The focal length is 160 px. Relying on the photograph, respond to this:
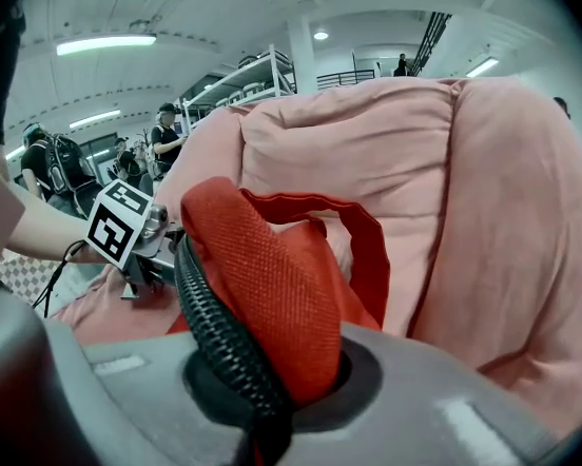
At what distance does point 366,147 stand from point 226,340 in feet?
0.74

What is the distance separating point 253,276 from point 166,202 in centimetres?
32.7

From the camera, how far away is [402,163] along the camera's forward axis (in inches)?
6.42

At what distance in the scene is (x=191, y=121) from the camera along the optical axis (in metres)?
2.45

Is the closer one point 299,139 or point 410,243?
point 410,243

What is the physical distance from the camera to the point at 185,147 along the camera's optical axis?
0.30 m

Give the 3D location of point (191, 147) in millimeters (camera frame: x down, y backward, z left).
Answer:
(-193, -294, 219)

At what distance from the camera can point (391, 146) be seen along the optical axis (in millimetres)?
163

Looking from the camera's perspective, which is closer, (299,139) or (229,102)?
(299,139)

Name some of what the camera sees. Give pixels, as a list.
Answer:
- beanbag (490, 200)

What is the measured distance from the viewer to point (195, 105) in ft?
7.46

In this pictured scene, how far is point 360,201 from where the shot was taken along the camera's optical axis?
0.644 feet

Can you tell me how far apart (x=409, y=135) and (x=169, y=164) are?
2.06m

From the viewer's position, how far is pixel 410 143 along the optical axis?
155 mm

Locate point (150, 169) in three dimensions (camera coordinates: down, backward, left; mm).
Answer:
(-761, -1424, 1640)

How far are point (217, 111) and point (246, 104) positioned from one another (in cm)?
7.8

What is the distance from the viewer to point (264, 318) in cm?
5.7
